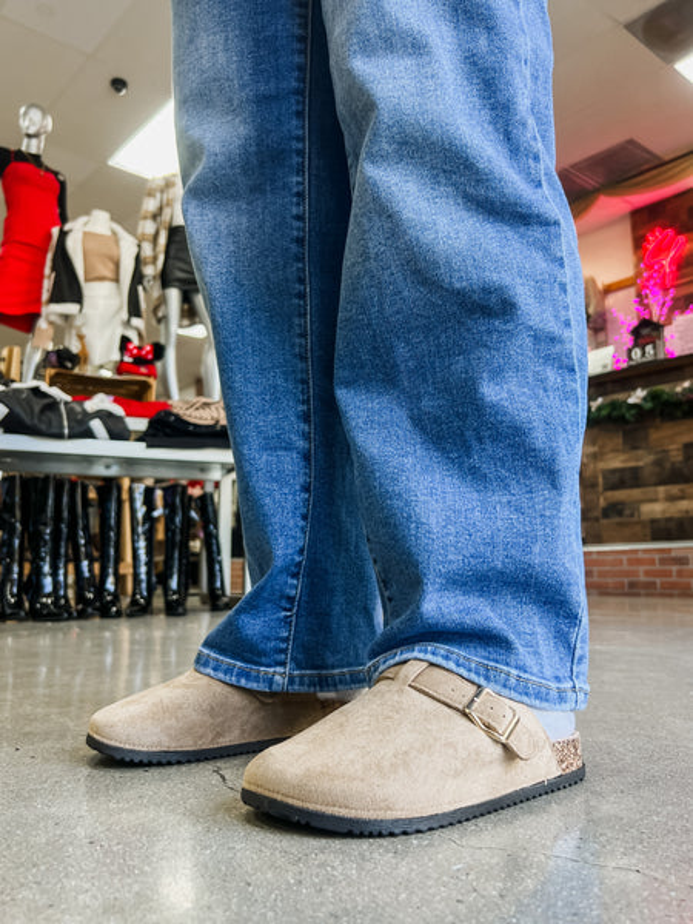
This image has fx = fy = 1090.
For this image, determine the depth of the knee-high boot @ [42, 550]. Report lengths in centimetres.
348.6 centimetres
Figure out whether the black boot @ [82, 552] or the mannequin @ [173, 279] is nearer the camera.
the black boot
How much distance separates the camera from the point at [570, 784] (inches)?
63.5 inches
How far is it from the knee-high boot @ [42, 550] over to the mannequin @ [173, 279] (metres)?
1.430 metres
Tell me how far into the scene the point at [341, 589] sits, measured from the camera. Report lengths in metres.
1.724 metres
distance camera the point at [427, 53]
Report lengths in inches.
63.8 inches
